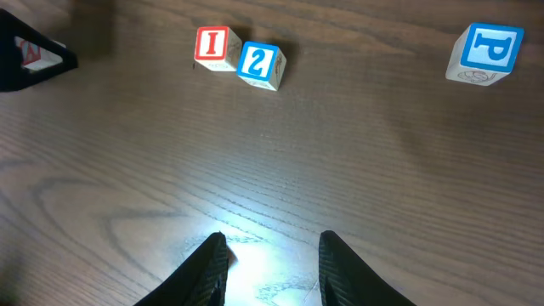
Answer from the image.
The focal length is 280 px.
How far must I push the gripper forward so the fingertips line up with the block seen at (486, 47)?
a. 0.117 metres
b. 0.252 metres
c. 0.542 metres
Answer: a. 0.117 metres
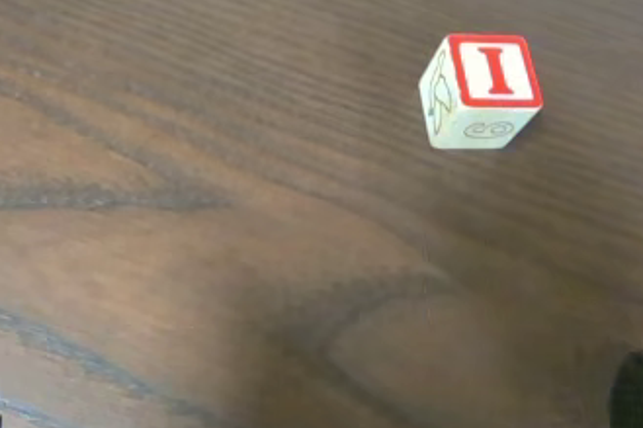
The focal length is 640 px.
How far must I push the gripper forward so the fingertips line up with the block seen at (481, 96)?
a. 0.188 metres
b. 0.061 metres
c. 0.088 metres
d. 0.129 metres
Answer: d. 0.129 metres
